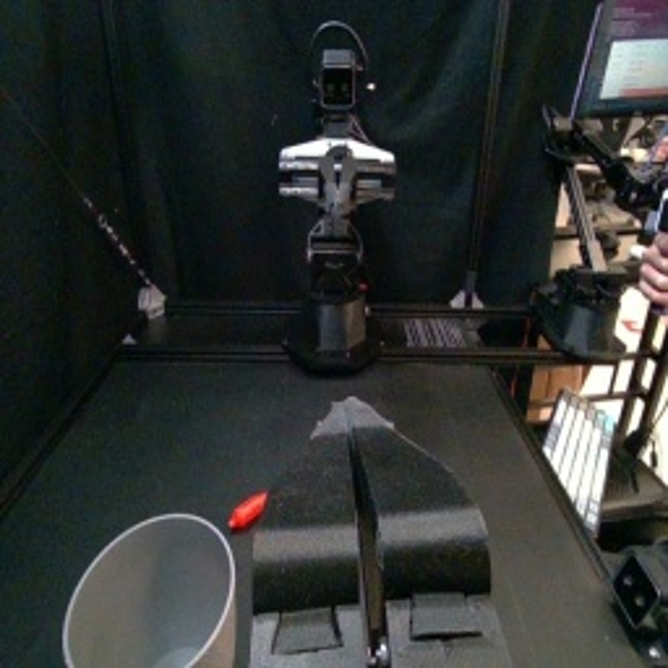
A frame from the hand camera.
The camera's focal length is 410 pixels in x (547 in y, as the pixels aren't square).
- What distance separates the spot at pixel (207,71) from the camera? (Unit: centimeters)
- roughly 92.8 centimeters
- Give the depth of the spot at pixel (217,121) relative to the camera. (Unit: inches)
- roughly 37.9 inches
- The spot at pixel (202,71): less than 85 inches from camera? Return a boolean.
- true
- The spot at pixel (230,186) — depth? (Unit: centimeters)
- roughly 101.1 centimeters
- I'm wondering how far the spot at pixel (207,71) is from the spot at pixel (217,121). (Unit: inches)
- roughly 3.2 inches
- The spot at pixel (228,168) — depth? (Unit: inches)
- roughly 39.3 inches
